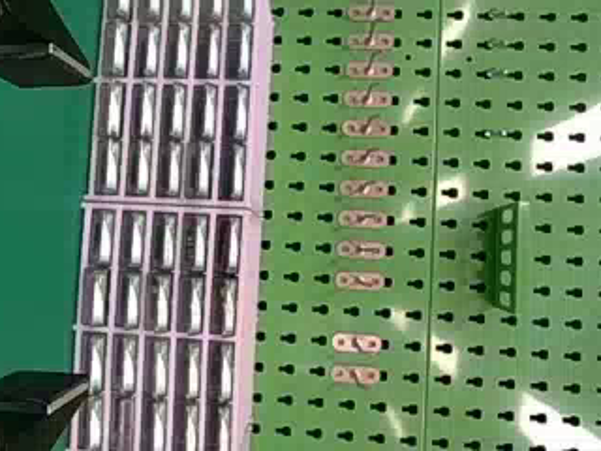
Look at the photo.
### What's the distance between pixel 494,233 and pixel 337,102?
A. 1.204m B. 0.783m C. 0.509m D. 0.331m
D

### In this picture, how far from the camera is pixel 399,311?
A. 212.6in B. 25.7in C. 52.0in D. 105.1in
B

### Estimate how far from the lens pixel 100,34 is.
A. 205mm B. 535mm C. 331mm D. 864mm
B

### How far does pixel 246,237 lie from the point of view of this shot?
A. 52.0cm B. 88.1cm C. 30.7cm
A

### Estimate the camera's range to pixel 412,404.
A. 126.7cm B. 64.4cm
B

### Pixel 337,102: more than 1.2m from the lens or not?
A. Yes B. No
B

